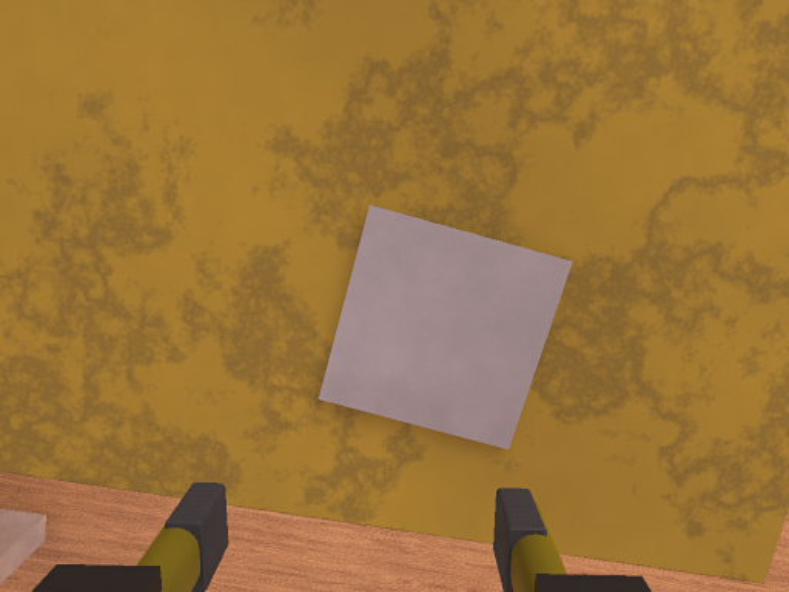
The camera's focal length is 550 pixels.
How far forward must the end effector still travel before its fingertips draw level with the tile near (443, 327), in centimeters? 11.6 centimeters.
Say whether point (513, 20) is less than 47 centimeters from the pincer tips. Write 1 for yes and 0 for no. 1
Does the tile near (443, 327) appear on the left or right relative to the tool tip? Right, I think.
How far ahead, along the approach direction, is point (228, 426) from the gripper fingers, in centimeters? Approximately 11.8 centimeters.
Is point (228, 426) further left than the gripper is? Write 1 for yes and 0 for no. 1
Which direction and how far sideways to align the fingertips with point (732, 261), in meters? 0.157 meters to the right, approximately.
